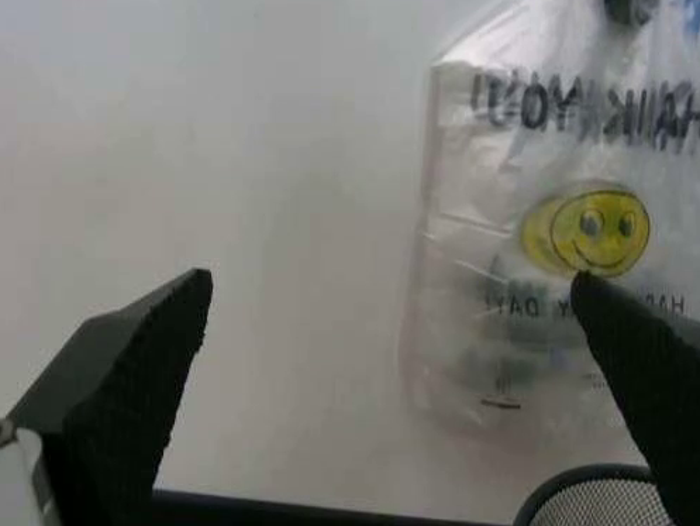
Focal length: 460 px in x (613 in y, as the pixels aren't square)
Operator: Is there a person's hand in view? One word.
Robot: No
Operator: please estimate depth for the surface at column 269, row 215
I need it in centimetres.
Robot: Close to 48.5 cm.
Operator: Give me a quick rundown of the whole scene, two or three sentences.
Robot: Two dark gripper fingers are spread open in front of a plain whitish surface. On the right hangs a translucent plastic bag with reversed lettering and a yellow smiley face, with a dark round item at its top. A black mesh container with a curved rim is partly visible at the bottom right, and a dark strip runs along the bottom edge.
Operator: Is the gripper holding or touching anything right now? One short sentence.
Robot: The gripper is open and doesn't appear to be holding anything.
